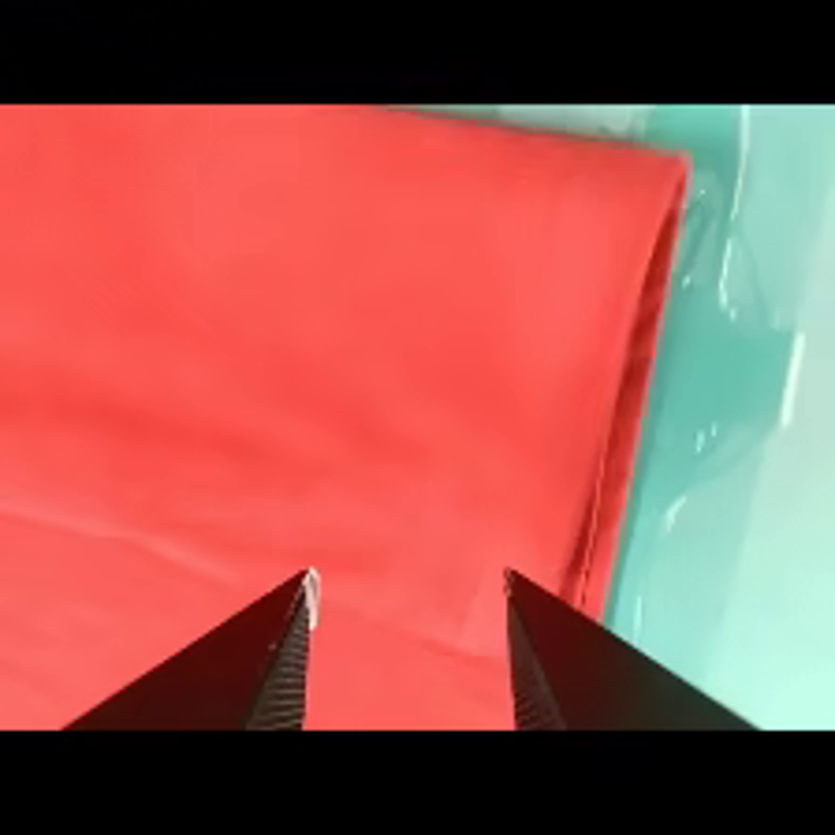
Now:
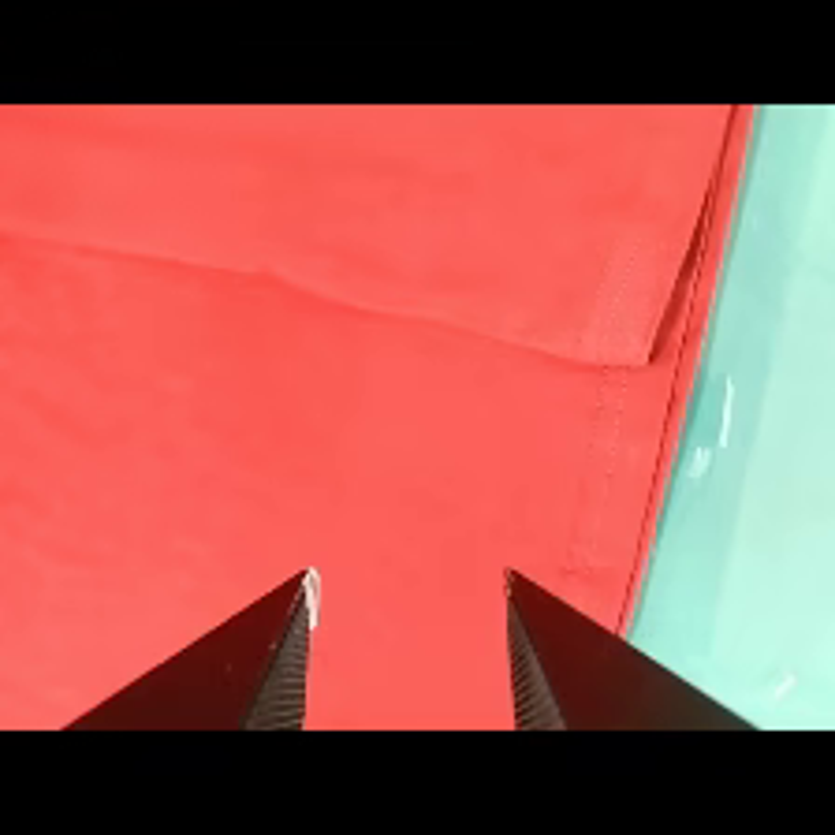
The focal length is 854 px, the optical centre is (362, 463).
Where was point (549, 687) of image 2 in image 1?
on the gripper
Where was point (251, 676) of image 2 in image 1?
on the gripper
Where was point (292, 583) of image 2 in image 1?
on the gripper
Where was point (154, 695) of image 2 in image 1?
on the gripper
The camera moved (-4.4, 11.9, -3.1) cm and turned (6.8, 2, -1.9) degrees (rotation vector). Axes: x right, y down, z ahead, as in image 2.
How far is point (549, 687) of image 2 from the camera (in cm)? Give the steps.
Same point in image 1: it moves with the camera, so can't triangulate
Depth ≈ 13.0 cm
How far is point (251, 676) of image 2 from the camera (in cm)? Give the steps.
Same point in image 1: it moves with the camera, so can't triangulate
Depth ≈ 12.4 cm
